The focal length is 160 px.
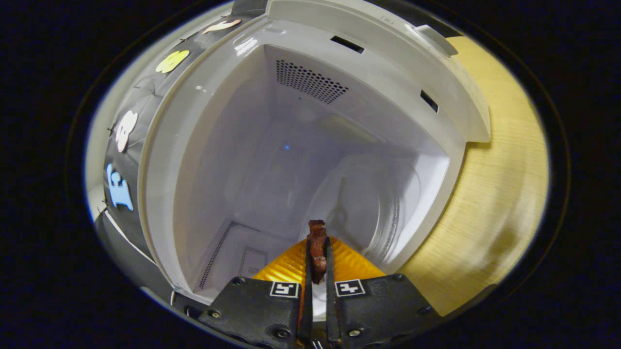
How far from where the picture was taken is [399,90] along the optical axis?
0.08 metres

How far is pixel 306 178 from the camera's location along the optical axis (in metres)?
0.40

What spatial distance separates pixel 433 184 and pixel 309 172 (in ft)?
1.05

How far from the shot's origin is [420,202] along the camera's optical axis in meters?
0.11

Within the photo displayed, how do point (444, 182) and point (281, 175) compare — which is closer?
point (444, 182)

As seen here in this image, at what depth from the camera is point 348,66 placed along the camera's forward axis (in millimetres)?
76

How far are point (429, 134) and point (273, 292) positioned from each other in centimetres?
15.9

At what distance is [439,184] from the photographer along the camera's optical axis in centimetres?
9.4

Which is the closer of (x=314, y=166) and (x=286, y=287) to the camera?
(x=286, y=287)

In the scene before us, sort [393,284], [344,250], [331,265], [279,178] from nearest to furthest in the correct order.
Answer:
[393,284] < [331,265] < [344,250] < [279,178]

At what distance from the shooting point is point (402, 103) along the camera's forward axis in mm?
87

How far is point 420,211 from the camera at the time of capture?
104 mm

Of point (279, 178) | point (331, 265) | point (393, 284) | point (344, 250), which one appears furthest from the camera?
point (279, 178)

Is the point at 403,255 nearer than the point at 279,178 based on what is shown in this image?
Yes

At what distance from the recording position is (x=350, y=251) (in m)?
0.11

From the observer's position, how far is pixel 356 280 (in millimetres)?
63

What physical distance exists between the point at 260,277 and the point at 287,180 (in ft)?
1.09

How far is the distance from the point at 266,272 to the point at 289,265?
0.02 metres

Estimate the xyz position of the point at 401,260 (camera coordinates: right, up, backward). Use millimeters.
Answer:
(82, -86, -105)

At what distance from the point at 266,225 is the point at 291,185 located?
0.14 metres

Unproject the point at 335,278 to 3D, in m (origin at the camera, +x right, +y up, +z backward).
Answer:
(0.014, -0.068, -0.072)

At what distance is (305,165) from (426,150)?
30.9 centimetres

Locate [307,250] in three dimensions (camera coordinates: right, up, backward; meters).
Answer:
(-0.004, -0.065, -0.110)
